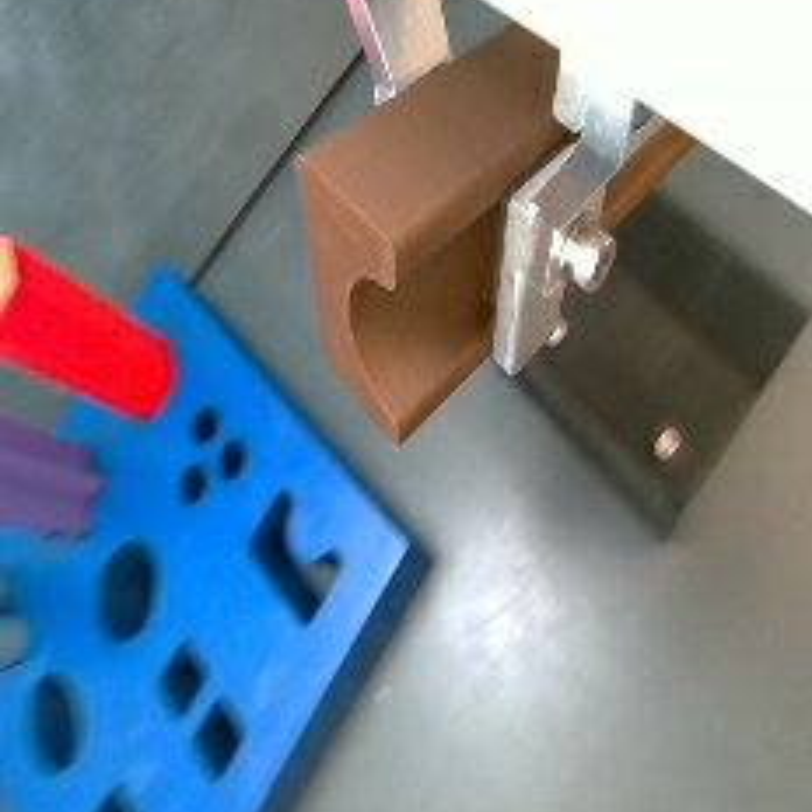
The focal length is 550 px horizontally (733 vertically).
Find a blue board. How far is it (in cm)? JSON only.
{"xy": [232, 593], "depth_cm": 29.1}
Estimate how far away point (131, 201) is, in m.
0.381
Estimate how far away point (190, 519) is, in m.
0.309
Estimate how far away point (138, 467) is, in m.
0.327
